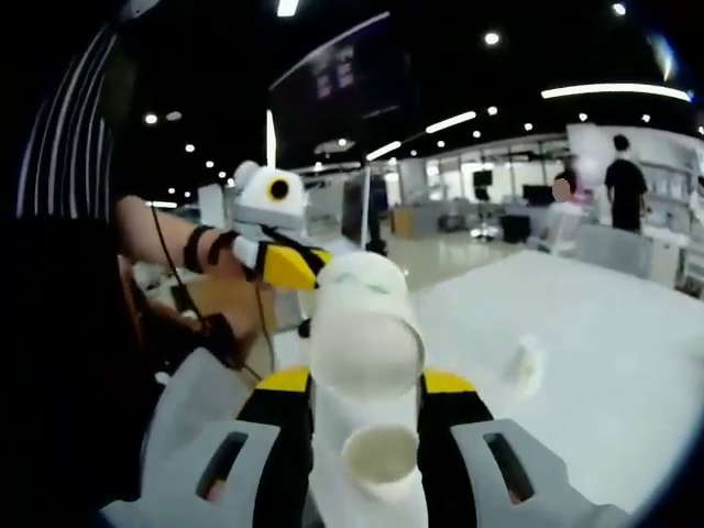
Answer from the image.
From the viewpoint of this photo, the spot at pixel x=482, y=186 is 404.1 centimeters away.
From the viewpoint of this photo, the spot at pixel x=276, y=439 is 5.2 centimeters away.
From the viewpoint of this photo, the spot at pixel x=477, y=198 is 430.1 centimeters away.
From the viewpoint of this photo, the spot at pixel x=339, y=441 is 26.2 centimeters away.
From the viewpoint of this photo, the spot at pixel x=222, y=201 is 545.0 centimeters away.
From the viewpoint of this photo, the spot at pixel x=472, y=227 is 496.4 centimeters away.
